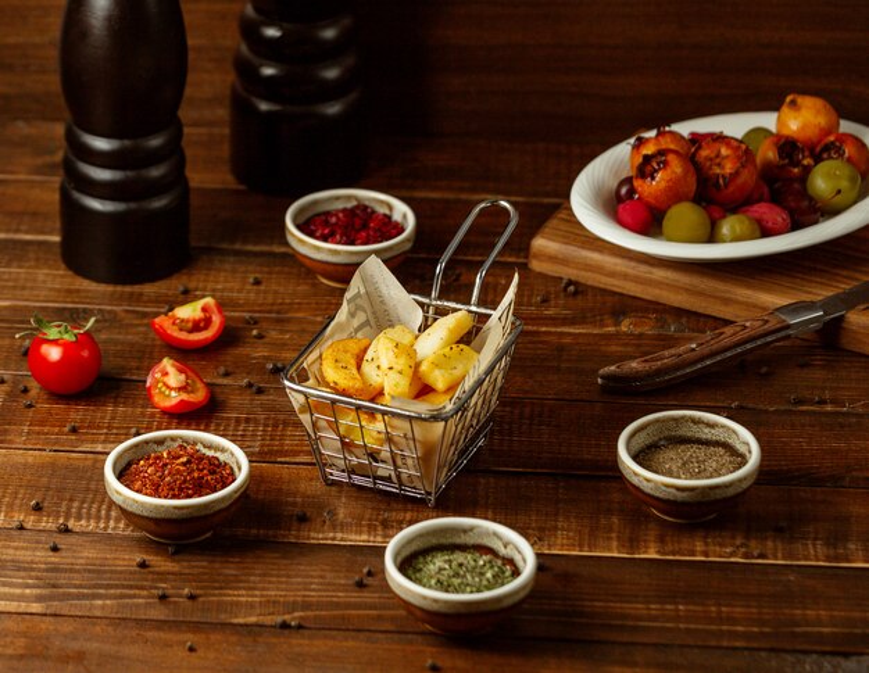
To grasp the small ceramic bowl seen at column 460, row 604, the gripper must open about three inches.
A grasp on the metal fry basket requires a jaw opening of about four inches.
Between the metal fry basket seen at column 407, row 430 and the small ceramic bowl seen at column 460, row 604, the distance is four inches.
